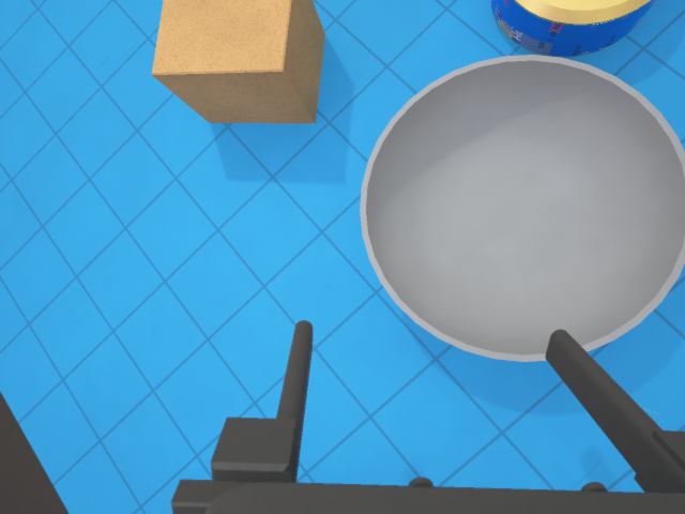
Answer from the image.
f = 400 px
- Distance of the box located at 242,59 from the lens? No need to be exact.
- The range from the camera to the box located at 242,59 is 200 millimetres.
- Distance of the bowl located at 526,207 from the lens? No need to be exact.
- The range from the camera to the bowl located at 526,207 is 215 millimetres.
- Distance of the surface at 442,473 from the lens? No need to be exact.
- The range from the camera to the surface at 442,473 is 212 millimetres.
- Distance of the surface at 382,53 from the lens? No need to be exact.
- The range from the camera to the surface at 382,53 is 248 millimetres.
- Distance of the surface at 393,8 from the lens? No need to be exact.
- The range from the camera to the surface at 393,8 is 250 millimetres.
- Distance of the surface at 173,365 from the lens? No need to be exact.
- The range from the camera to the surface at 173,365 is 253 millimetres.
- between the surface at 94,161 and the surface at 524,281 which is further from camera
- Between the surface at 94,161 and the surface at 524,281, the object deeper in the scene is the surface at 94,161.
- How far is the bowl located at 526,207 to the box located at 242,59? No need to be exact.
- The vector from the bowl located at 526,207 to the box located at 242,59 has a length of 166 millimetres.
